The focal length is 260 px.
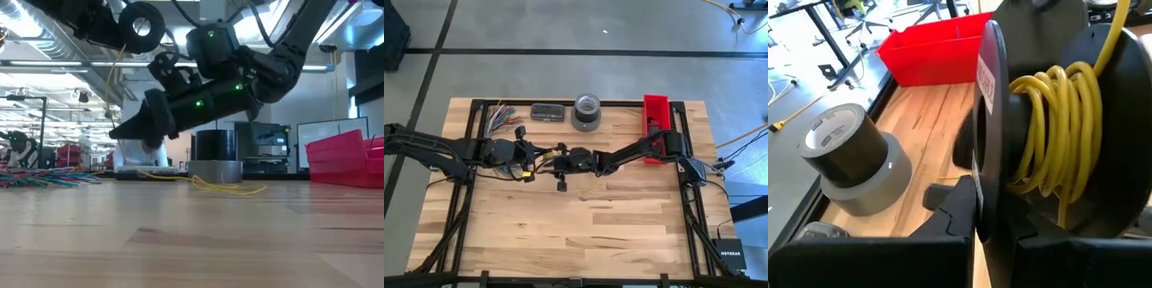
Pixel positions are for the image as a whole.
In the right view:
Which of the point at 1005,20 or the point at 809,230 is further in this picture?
the point at 809,230

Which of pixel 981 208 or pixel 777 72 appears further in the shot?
pixel 777 72

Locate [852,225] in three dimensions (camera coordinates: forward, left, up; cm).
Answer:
(38.4, 16.3, -12.5)

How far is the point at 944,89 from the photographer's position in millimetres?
572

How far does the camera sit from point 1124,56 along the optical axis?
91 mm

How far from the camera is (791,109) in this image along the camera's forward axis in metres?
2.636

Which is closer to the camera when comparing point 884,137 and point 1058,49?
point 1058,49

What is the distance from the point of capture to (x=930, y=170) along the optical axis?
0.419 m

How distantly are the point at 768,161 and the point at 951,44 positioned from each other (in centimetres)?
226.7

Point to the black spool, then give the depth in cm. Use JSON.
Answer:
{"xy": [1127, 128], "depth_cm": 8.9}

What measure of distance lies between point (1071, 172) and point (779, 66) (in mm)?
4359

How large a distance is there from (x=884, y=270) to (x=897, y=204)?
37.1 cm

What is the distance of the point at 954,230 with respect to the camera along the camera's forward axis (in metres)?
0.062

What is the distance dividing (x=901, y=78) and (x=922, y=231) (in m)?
0.581

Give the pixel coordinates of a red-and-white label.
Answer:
(986, 78)

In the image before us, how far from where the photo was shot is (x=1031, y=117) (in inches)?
3.95

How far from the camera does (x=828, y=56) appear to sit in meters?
3.230

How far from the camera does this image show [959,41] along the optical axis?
47.9 centimetres

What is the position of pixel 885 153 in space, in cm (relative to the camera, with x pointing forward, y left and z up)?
(38.9, 11.4, -1.4)
